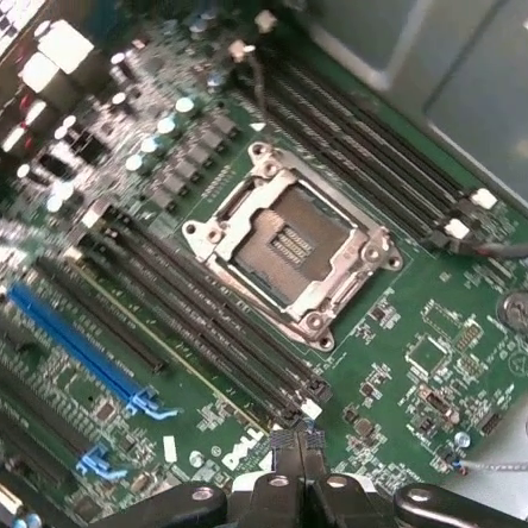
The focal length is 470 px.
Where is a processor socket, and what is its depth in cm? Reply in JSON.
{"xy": [286, 243], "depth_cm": 25.0}
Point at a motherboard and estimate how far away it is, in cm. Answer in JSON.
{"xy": [219, 264], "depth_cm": 25.2}
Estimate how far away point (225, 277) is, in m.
0.252
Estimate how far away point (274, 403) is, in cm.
24.7
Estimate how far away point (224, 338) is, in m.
0.251
